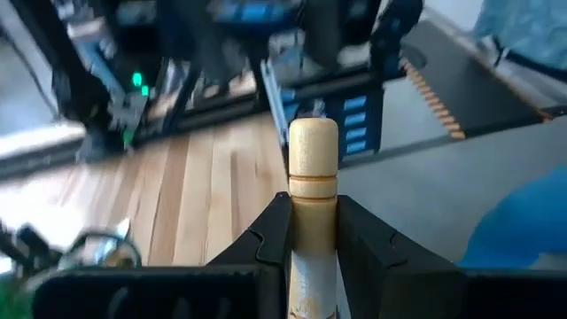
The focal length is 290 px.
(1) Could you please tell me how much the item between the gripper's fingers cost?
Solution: I can't tell its price from the photo.
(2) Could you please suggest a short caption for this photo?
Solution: Gripper holding a wooden rod upright
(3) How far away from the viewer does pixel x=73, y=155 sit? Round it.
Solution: ~63 cm
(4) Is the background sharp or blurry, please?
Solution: It's blurry.
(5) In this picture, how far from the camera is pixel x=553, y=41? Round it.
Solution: ~157 cm
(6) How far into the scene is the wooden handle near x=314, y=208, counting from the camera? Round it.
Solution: ~10 cm
